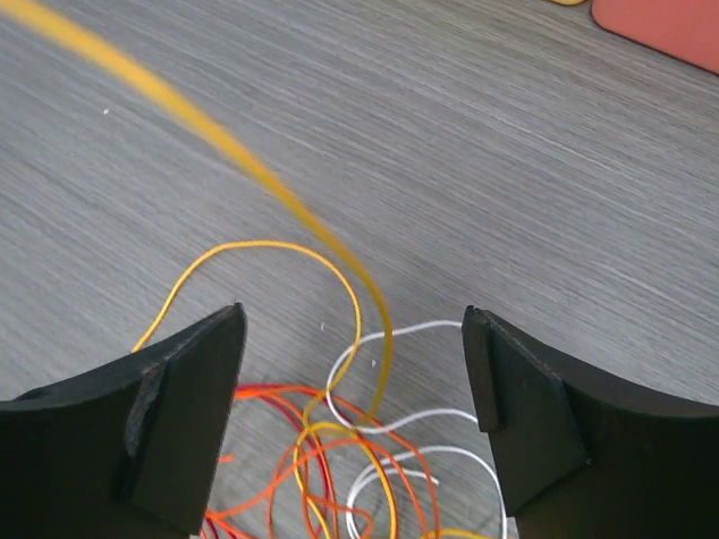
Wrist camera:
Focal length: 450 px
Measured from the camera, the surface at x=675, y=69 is 0.249m away.
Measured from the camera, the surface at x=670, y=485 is 0.056m away.
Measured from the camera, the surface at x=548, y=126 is 0.252m away.
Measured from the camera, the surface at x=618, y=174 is 0.242m away.
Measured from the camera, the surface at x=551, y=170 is 0.247m away.
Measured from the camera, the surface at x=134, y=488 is 0.081m away.
